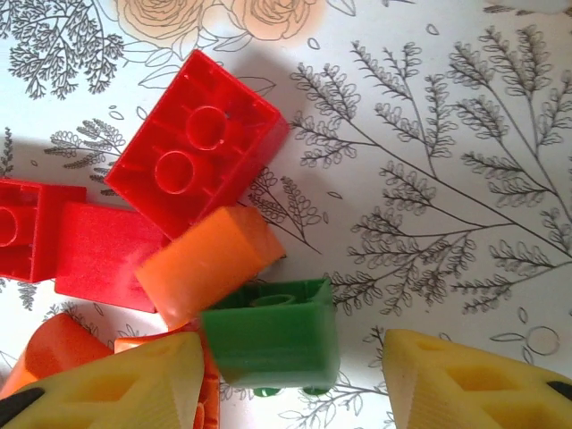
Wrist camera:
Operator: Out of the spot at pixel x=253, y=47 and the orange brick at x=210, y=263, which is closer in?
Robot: the orange brick at x=210, y=263
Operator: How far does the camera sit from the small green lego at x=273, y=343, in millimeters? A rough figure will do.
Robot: 88 millimetres
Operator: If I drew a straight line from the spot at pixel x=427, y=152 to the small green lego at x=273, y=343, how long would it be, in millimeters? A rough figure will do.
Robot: 75 millimetres
